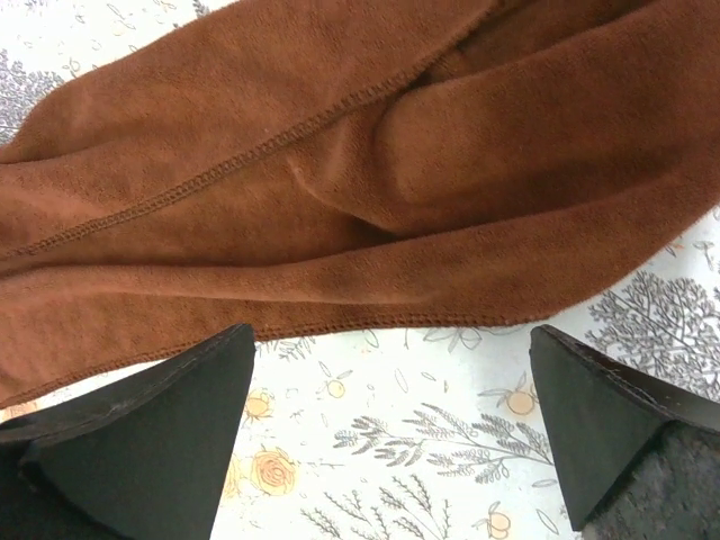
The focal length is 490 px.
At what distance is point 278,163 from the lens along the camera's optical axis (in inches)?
9.15

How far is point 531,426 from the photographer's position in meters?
0.211

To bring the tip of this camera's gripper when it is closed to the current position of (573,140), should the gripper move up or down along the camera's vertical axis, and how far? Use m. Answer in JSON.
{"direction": "up", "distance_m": 0.070}

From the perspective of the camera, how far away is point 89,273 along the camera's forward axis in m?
0.279

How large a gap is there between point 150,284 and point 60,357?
0.100 metres

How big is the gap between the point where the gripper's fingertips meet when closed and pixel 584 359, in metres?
0.060

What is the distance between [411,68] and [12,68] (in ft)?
0.802

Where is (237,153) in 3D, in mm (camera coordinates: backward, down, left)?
(-235, -55, 57)

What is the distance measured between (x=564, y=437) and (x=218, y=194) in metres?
0.195

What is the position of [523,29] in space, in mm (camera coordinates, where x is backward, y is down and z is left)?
(-190, -95, -65)

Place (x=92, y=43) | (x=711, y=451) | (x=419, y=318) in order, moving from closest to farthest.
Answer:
1. (x=711, y=451)
2. (x=419, y=318)
3. (x=92, y=43)

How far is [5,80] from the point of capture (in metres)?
0.300

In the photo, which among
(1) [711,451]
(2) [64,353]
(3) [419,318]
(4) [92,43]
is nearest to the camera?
(1) [711,451]

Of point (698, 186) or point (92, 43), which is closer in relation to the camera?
point (698, 186)

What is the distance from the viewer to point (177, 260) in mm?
268

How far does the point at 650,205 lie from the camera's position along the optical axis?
0.581ft

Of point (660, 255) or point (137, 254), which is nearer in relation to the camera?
point (660, 255)

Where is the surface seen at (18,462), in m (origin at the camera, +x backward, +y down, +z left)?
(-0.060, 0.023, 0.040)

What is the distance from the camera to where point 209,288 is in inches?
9.86

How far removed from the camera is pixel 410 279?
0.690 ft

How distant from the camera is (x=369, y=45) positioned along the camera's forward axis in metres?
0.206

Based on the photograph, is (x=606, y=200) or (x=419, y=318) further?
(x=419, y=318)

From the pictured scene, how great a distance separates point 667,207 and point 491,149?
7.0 cm

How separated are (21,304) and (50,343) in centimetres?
2.8

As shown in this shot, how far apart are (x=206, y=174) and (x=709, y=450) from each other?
23.0 centimetres

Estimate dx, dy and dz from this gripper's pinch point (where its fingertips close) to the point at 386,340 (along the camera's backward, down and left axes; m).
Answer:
(-0.083, 0.014, -0.003)

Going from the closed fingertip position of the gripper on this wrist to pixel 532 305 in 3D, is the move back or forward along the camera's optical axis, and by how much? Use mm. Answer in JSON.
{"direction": "forward", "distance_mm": 51}
